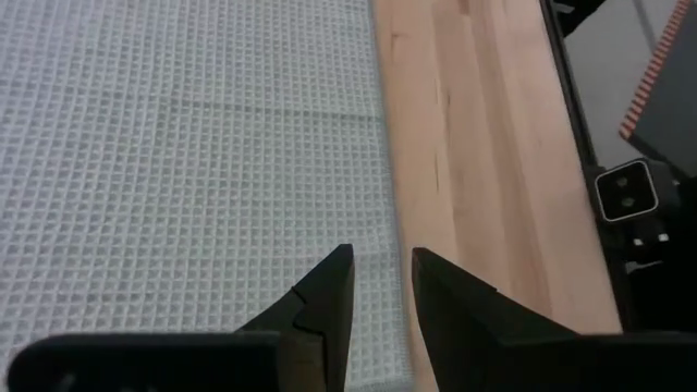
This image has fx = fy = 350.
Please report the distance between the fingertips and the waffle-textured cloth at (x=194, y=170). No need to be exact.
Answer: 0.18m.
